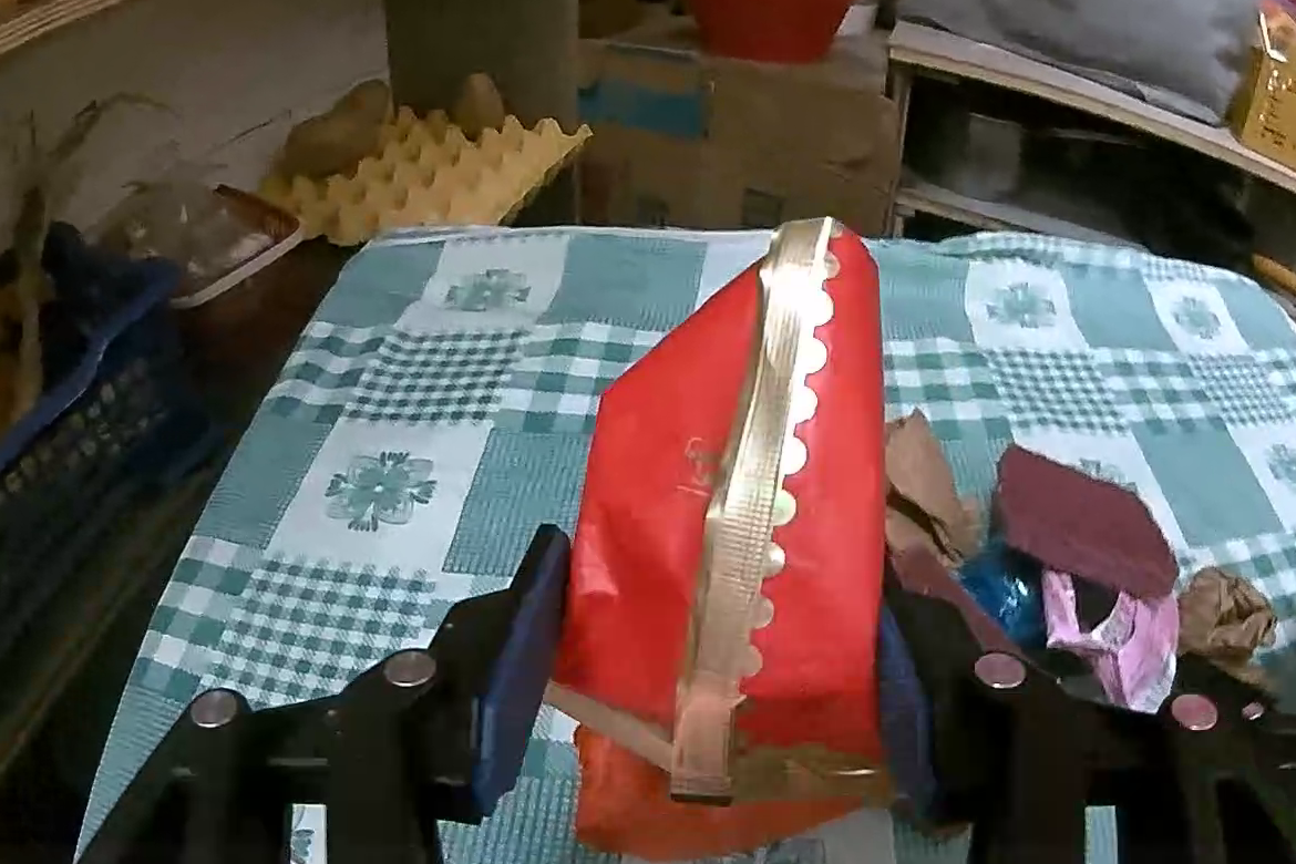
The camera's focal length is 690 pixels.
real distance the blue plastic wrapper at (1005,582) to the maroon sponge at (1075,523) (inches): 1.1
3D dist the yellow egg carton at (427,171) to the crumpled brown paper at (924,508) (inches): 22.8
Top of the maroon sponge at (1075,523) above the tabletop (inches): 2.5
